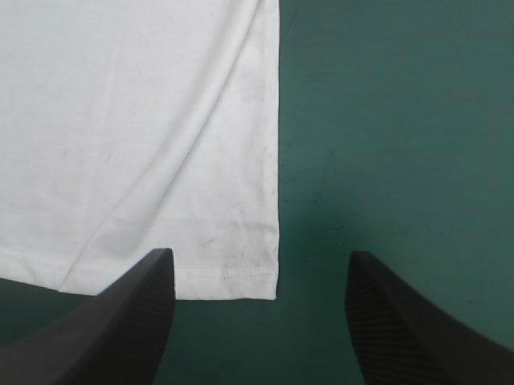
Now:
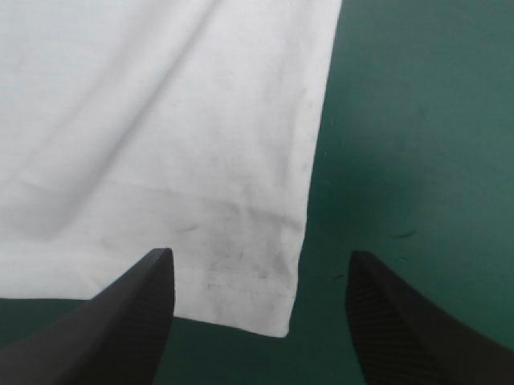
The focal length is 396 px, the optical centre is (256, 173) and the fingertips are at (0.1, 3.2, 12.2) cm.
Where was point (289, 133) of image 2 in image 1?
[261, 173]
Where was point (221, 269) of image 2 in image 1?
[231, 265]
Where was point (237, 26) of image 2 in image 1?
[226, 120]
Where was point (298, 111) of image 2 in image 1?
[264, 160]
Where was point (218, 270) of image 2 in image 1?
[229, 267]
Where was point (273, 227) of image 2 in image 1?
[259, 232]
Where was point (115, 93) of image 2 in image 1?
[162, 164]
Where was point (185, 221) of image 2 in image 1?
[207, 237]
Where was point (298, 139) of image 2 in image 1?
[267, 176]
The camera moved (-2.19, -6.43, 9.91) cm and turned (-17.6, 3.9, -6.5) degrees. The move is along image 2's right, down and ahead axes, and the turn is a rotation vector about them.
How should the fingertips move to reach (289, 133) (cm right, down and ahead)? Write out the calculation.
Same point in image 1: (261, 173)
Lens distortion: small
With the camera's turn undone = (261, 173) rotated by (17.6, -3.9, 6.5) degrees = (241, 47)
Parallax in y = 47 - 133 = -86 px
Pixels from centre = 47 - 173 = -126 px
Depth = (focal length × move down - pixels from centre × move ahead) / parallax = (396 × (-6.43) - (-126) × 9.91) / (-86) = (-2546.28 - (-1248.66)) / (-86) = -1297.62 / (-86) = 15.1 cm
Right of the camera = (x - centre x) × depth / focal length = (289 - 256) × 15.1 / 396 = 1.3 cm
Down from the camera = (y - centre y) × depth / focal length = (133 - 173) × 15.1 / 396 = -1.5 cm
Offset = (right, down, depth) - fingertips = (1.3, -1.5, 15.1) - (0.1, 3.2, 12.2) = (1.2, -4.7, 2.9) cm
Between the fingers? no
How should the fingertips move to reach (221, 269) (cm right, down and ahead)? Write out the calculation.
Same point in image 1: (231, 265)
Lens distortion: small
With the camera's turn undone = (231, 265) rotated by (17.6, -3.9, 6.5) degrees = (201, 137)
Parallax in y = 137 - 269 = -132 px
Pixels from centre = 137 - 173 = -36 px
Depth = (focal length × move down - pixels from centre × move ahead) / parallax = (396 × (-6.43) - (-36) × 9.91) / (-132) = (-2546.28 - (-356.76)) / (-132) = -2189.52 / (-132) = 16.6 cm
Right of the camera = (x - centre x) × depth / focal length = (221 - 256) × 16.6 / 396 = -1.5 cm
Down from the camera = (y - centre y) × depth / focal length = (269 - 173) × 16.6 / 396 = 4.0 cm
Offset = (right, down, depth) - fingertips = (-1.5, 4.0, 16.6) - (0.1, 3.2, 12.2) = (-1.6, 0.8, 4.4) cm
Between the fingers? no
